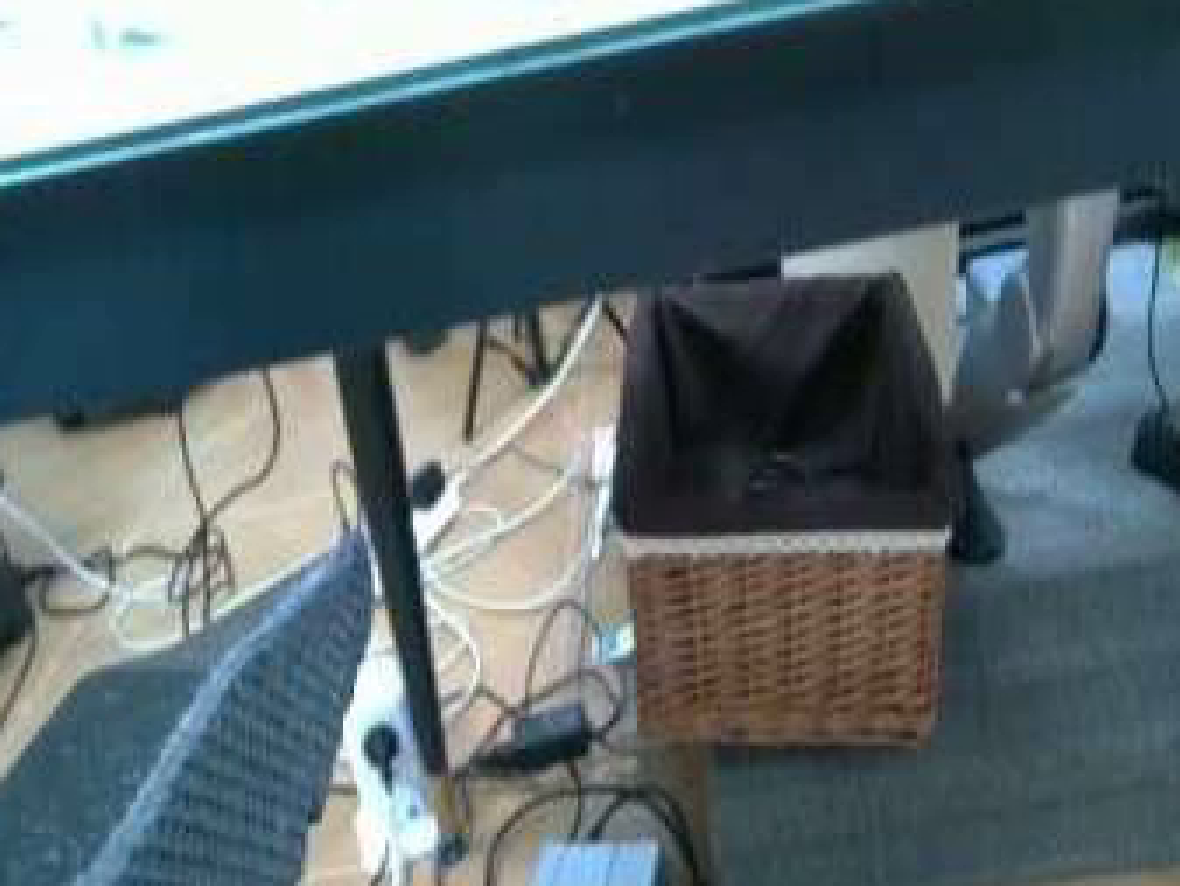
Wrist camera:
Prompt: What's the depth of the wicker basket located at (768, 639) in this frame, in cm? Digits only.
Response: 106.3

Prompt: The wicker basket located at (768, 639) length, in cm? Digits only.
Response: 28.4

